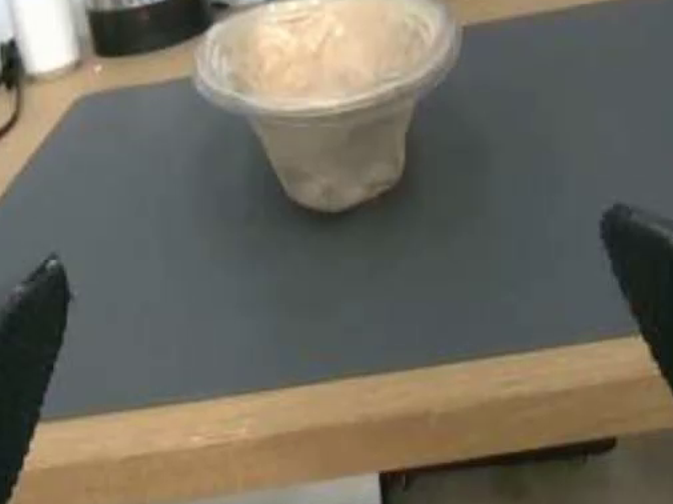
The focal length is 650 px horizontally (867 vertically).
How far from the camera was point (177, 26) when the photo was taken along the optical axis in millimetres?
724

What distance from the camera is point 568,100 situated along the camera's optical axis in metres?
0.440

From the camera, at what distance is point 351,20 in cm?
44.4

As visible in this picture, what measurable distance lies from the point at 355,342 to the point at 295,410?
0.141 feet

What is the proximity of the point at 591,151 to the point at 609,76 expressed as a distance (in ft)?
0.358

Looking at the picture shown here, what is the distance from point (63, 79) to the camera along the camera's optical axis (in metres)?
0.676

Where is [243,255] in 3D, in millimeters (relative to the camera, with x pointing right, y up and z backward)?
(-48, -1, -329)

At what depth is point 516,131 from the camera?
41.3 cm

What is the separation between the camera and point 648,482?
1.360 m

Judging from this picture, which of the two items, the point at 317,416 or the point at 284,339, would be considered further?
the point at 284,339

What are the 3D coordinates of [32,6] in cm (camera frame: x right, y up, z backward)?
(-32.4, 19.6, -65.0)

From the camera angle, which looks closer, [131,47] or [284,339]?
[284,339]

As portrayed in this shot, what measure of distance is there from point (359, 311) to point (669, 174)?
0.184 metres

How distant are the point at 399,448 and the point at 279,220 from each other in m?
0.154

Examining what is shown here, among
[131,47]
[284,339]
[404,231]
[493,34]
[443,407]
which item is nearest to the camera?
[443,407]

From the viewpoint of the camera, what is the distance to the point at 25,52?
667mm

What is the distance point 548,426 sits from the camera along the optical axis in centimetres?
22.4

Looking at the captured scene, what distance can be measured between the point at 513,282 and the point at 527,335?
1.32 inches

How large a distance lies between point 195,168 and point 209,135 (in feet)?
0.176

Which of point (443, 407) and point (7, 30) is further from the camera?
point (7, 30)

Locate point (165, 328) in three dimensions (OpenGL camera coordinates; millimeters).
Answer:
(-76, -25, -284)

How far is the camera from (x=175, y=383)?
0.253 meters

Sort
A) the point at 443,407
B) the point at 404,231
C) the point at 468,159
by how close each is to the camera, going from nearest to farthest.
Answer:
1. the point at 443,407
2. the point at 404,231
3. the point at 468,159
